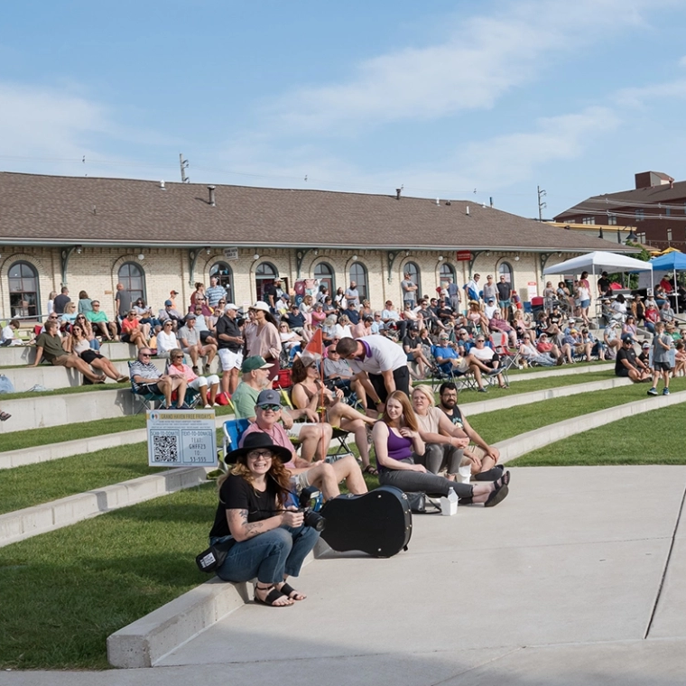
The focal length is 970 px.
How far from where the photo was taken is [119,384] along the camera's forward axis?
17.7 meters

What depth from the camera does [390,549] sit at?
288 inches

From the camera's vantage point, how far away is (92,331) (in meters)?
21.2

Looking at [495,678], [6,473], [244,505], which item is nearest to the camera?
[495,678]

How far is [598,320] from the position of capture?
34429 millimetres

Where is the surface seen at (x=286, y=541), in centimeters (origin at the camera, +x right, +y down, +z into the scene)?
(-36, 126, 618)

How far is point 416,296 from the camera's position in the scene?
126 ft

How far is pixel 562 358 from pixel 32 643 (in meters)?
23.8

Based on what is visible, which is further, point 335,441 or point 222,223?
point 222,223

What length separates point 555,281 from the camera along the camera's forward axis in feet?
149

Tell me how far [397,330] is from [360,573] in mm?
20026

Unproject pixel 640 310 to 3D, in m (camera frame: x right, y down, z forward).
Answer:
(10.71, -1.19, 34.83)

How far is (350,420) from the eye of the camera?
36.0ft

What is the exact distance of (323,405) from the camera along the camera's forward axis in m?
11.8

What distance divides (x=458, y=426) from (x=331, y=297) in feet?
80.5

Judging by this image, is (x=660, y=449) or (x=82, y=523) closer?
(x=82, y=523)

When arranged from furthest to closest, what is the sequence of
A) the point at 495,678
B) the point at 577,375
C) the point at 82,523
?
the point at 577,375
the point at 82,523
the point at 495,678

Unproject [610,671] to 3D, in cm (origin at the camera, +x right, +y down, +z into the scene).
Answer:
(129, 158, 466)

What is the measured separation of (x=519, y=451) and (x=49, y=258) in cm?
2143

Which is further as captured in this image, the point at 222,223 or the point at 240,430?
the point at 222,223

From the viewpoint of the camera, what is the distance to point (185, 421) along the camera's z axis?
9.56 meters

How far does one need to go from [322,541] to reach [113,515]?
83.0 inches

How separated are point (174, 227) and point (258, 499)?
2751 cm
